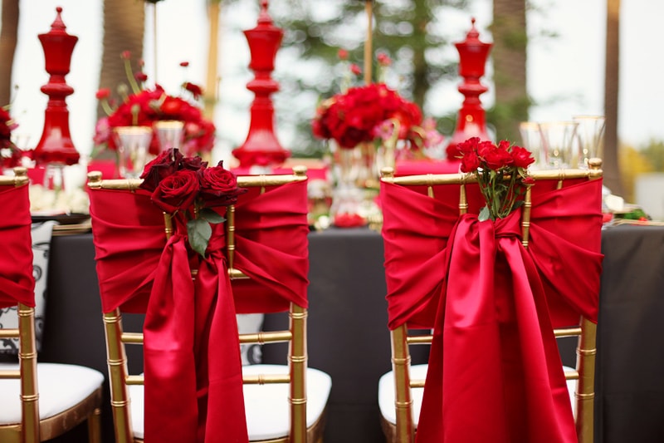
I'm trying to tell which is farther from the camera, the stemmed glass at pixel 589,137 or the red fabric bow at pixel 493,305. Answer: The stemmed glass
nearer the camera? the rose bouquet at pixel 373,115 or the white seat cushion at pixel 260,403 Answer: The white seat cushion
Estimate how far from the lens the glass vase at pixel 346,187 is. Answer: 9.5 feet
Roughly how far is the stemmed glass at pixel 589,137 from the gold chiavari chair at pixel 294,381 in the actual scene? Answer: 3.0 feet
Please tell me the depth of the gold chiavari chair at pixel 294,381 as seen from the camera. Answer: 7.1 feet
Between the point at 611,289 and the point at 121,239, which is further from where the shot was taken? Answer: The point at 611,289
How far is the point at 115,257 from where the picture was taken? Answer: 7.0 feet
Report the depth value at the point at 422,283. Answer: 7.0 feet
